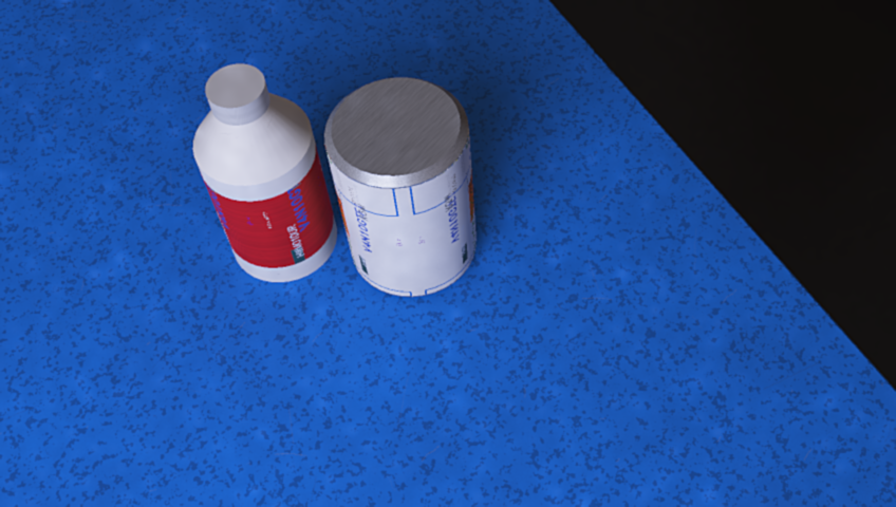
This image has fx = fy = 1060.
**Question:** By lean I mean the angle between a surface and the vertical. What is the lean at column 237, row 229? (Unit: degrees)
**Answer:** 0 degrees.

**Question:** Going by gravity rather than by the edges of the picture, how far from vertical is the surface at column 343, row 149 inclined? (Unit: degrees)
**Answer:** 89 degrees.

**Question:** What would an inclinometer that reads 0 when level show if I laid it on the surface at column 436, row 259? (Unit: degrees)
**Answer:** 90 degrees.

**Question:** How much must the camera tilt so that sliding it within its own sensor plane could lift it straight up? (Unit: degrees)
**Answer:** 56 degrees.

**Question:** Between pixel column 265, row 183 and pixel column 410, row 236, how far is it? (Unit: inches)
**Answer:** 3in.

